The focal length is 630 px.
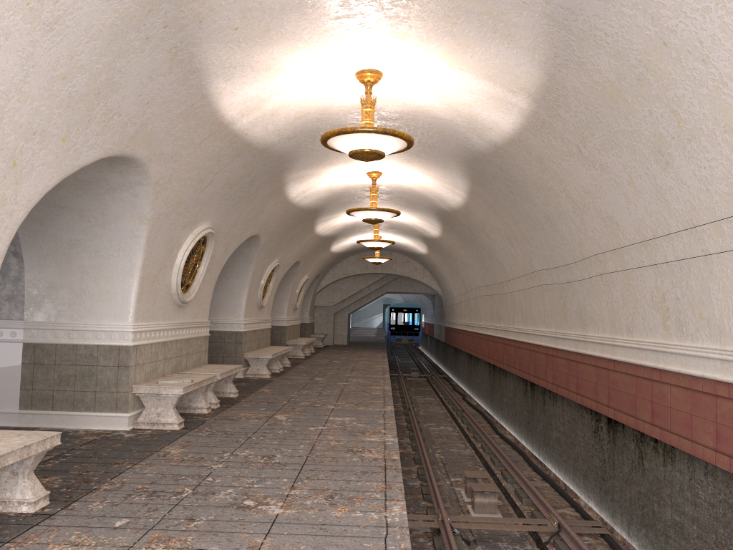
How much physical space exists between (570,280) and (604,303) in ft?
3.84

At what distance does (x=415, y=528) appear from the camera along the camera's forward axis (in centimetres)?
729

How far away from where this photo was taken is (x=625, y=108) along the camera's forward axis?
5.08 m

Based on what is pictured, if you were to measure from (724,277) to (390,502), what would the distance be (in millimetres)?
3055

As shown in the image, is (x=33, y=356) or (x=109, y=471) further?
(x=33, y=356)

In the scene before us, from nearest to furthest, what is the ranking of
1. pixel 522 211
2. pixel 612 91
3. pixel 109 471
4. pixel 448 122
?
1. pixel 612 91
2. pixel 109 471
3. pixel 448 122
4. pixel 522 211

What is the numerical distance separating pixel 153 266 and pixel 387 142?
3336 mm

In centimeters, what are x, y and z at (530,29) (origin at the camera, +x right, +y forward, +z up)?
(130, 506, 195)

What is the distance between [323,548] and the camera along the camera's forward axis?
3.82m

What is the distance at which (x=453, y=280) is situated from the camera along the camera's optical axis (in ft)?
67.9

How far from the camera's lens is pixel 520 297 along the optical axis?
1189 cm

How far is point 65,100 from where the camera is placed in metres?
4.63

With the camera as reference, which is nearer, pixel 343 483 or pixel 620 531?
pixel 343 483

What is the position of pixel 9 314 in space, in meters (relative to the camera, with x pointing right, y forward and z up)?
(-4.21, 7.49, -0.47)

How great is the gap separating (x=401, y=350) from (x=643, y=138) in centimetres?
4042

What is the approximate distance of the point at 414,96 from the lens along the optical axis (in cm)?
743

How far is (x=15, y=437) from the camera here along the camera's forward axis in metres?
4.36

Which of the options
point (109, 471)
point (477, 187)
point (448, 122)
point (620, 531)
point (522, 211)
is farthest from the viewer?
point (477, 187)

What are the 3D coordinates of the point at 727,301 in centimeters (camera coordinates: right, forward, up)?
(275, 483, -20)

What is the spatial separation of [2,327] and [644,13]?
287 inches

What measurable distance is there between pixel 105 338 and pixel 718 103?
258 inches

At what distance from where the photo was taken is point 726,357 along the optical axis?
484cm

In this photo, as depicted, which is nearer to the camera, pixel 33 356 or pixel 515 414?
pixel 33 356
